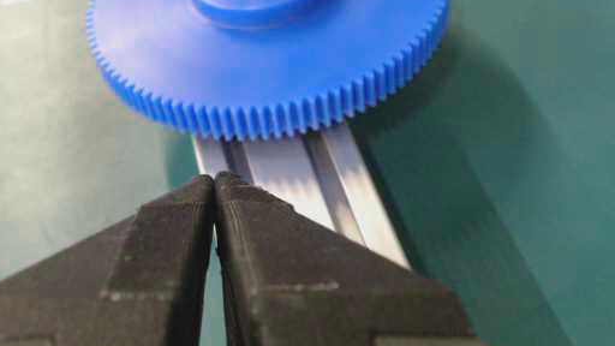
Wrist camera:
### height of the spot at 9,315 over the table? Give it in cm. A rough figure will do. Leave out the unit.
19

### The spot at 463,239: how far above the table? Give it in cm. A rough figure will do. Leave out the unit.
0

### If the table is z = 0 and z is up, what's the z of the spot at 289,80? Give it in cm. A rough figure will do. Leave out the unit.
5

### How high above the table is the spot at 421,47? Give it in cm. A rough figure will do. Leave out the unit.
5

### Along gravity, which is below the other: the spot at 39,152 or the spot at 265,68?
spot at 39,152

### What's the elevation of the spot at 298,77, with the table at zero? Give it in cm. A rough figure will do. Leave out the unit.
5

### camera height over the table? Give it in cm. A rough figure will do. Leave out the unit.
24

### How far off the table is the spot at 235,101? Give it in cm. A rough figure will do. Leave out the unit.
5

